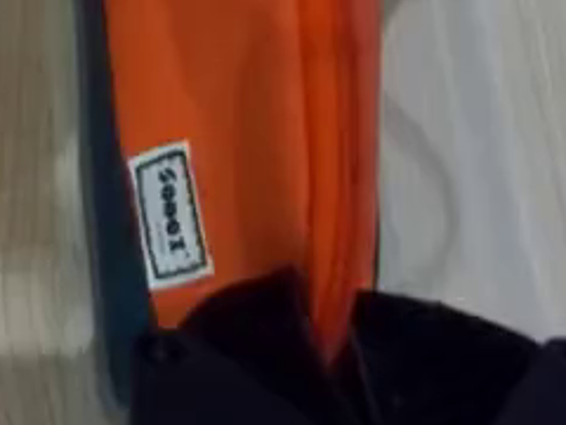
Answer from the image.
How much distance separates the camera from the point at x=564, y=60 (inches)? Leave out the unit.
13.7
What's the distance between the point at x=15, y=345 and the point at x=83, y=27 (inches)? Leave out the unit.
4.3
Verify: the point at x=503, y=29 has smaller depth from the camera than the point at x=83, y=27.
No.
How far does the camera sit from the point at x=1, y=46 (inches)? Leave out the unit.
10.6
Find the depth of the point at x=15, y=345. Give it in inches. Leave out the unit.
9.7
Looking at this photo, what's the depth of the point at x=100, y=364 (inches)? Leave out the unit.
10.0
I'd like to know the distance between the point at x=100, y=364 and the point at x=83, y=171. Give it in inches. Leave out the unit.
2.4
